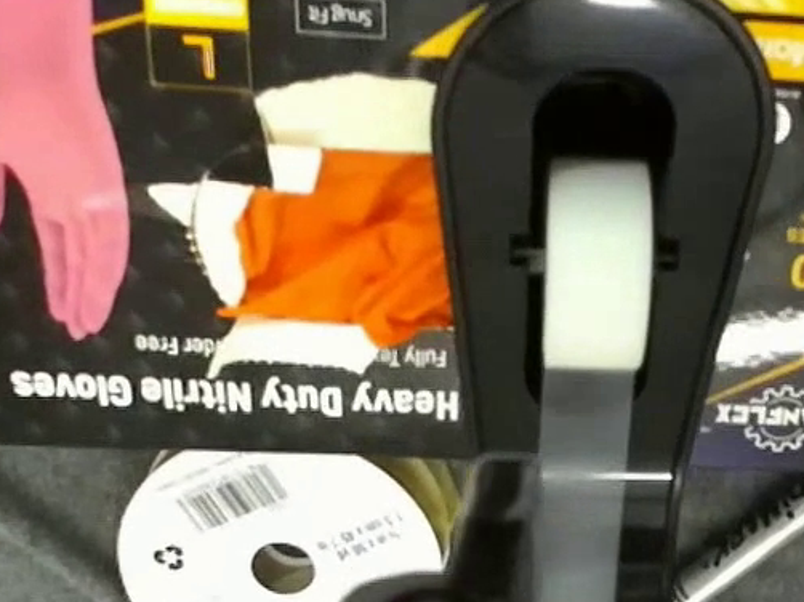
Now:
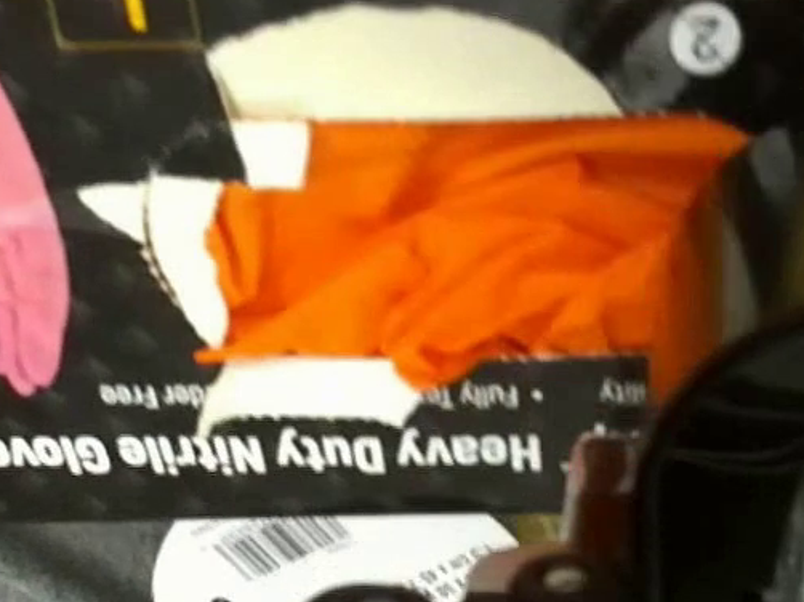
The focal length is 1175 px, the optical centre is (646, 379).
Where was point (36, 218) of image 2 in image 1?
[112, 203]
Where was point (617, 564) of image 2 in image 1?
on the gripper
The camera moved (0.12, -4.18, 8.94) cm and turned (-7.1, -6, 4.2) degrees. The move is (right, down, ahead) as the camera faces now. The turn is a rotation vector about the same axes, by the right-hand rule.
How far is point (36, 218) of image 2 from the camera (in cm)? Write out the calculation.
In image 1: (112, 203)
Lens distortion: small
Without the rotation = (112, 203) rotated by (7.1, 6, -4.2) degrees = (227, 96)
Shift in x = 227 - 36 = 191 px
Pixels from centre = 227 - 646 = -419 px
Depth = (focal length * move right - pixels from centre * move ahead) / shift = (1175 * 0.12 - (-419) * 8.94) / 191 = (141 - (-3745.86)) / 191 = 3886.86 / 191 = 20.4 cm
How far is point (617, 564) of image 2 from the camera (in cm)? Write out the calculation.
In image 1: it moves with the camera, so can't triangulate
Depth by eye ≈ 12.9 cm
